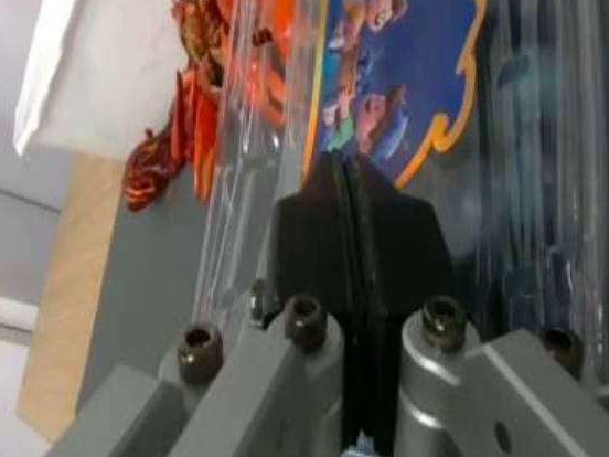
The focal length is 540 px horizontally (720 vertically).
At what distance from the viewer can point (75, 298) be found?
0.545 meters

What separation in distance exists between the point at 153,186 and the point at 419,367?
0.301m

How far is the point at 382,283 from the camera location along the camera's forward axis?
0.103 metres

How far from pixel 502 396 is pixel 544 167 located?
0.062m

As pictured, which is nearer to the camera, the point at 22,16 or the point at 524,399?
the point at 524,399

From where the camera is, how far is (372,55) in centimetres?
17.2

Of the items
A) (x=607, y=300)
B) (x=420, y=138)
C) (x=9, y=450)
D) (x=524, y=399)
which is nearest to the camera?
(x=524, y=399)

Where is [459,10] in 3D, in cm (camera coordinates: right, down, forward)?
(4.5, -4.8, 15.3)

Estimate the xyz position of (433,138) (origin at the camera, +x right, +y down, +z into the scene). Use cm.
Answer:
(3.6, -1.9, 15.2)

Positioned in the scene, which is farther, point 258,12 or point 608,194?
point 258,12

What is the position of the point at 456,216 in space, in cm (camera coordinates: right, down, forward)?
(4.0, -0.2, 14.2)

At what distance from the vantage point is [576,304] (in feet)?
0.386

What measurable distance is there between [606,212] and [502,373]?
0.058 metres

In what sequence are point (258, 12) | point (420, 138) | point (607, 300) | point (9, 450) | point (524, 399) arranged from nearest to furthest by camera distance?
1. point (524, 399)
2. point (607, 300)
3. point (420, 138)
4. point (258, 12)
5. point (9, 450)

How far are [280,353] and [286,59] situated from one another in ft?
0.506

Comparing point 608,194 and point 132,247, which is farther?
point 132,247

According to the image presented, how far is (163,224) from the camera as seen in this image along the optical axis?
0.363 m

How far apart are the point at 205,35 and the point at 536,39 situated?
22.5 centimetres

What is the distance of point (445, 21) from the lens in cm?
15.6

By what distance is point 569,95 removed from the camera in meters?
0.127

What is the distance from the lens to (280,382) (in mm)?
80

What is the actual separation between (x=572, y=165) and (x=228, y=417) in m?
0.093

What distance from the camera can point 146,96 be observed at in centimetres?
36.6
